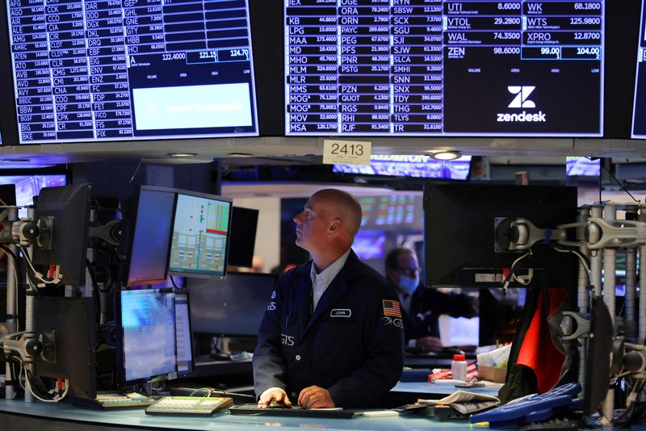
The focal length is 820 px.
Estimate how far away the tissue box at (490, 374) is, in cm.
455.5
